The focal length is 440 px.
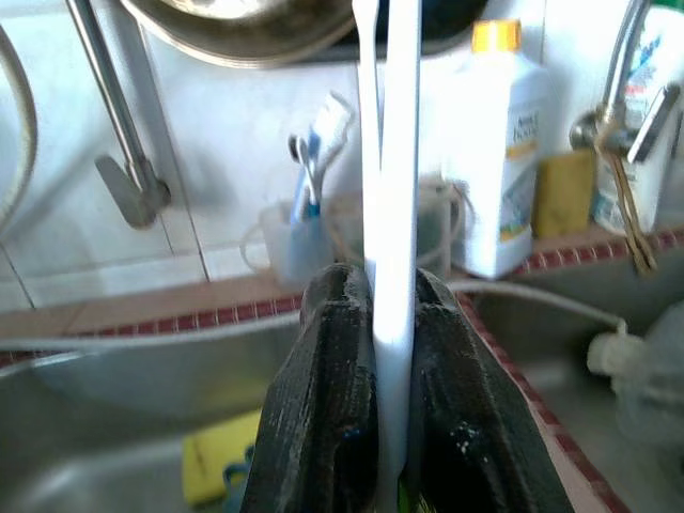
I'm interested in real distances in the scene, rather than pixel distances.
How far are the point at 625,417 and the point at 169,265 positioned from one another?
1.627ft

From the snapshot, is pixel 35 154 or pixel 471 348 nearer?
pixel 471 348

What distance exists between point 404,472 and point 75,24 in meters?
0.41

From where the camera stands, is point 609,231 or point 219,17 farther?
point 609,231

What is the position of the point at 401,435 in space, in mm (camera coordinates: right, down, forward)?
(9, 29, 68)

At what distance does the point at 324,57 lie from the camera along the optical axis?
1.284 feet

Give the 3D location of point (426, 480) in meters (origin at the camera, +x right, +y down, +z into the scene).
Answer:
(0.012, 0.033, 0.062)

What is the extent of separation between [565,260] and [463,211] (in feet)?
0.45

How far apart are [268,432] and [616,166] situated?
0.51m

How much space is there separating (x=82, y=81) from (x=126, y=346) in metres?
0.24

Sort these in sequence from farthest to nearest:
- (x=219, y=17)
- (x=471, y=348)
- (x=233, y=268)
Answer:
1. (x=233, y=268)
2. (x=219, y=17)
3. (x=471, y=348)

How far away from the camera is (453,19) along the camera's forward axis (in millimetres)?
372

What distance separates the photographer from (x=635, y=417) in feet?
1.40

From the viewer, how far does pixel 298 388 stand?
0.202 ft

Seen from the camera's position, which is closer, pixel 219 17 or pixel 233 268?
pixel 219 17

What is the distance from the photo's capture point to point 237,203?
452 mm

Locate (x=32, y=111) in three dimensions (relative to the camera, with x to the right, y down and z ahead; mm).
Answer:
(-238, -107, 326)

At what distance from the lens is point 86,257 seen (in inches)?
17.69

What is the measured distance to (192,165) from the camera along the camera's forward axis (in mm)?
428

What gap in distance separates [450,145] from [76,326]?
40.5 centimetres

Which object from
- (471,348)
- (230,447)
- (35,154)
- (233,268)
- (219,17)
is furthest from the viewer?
(233,268)

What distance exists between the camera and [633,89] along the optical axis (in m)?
0.43

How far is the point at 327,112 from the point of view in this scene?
353 mm
